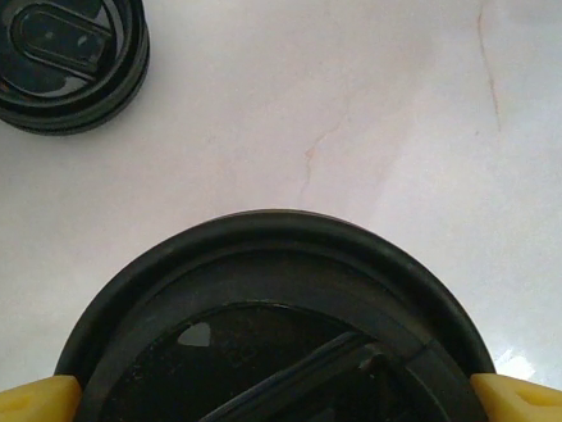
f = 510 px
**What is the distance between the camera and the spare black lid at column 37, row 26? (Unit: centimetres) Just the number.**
23.3

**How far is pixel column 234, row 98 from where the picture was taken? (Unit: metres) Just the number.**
0.265

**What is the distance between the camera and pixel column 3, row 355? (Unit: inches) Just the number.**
9.5

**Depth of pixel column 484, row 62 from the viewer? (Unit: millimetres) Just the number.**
274

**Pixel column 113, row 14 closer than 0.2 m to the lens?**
No.

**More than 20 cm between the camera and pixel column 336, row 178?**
Yes.

